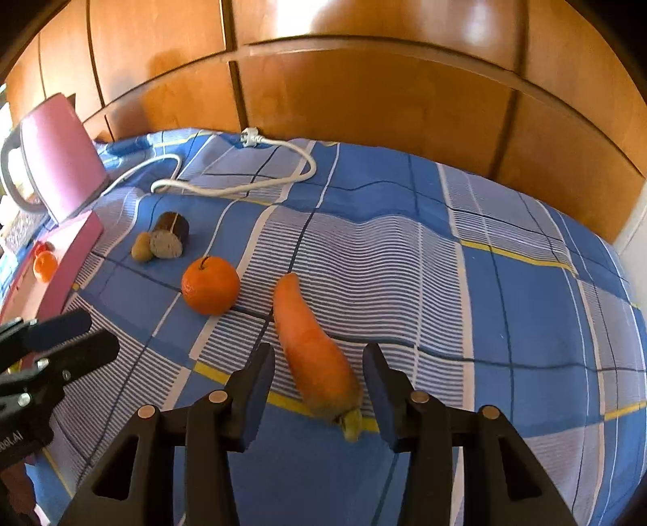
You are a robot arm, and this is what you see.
Q: Find the true width of the carrot. Use a full sentence.
A: The width across the carrot works out to 2.6 cm.
Q: Order the small kiwi @ (140,251) and the carrot by distance to the camera: which is closest? Use a full sentence.
A: Of the small kiwi @ (140,251) and the carrot, the camera is closer to the carrot.
